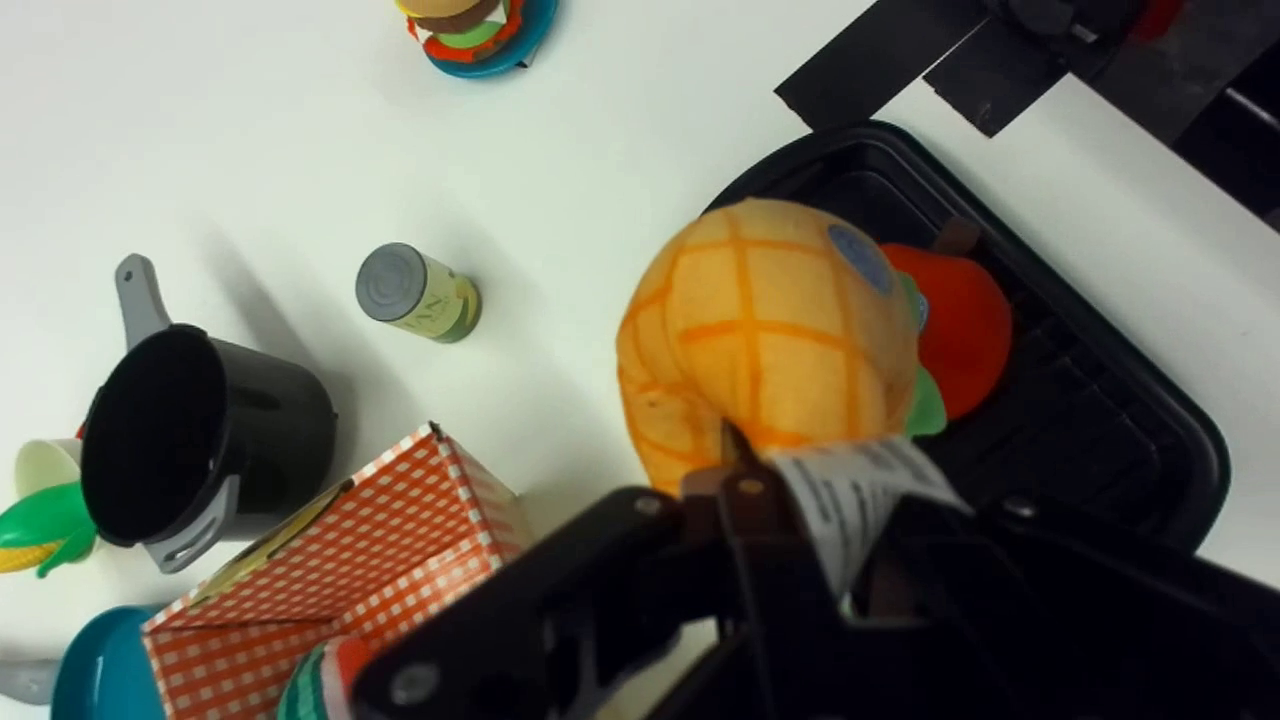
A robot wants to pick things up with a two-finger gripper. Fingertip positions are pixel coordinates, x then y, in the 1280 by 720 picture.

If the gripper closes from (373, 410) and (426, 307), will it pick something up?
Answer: No

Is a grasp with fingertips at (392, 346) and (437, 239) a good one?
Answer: Yes

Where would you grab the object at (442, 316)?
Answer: [[399, 349], [448, 244]]

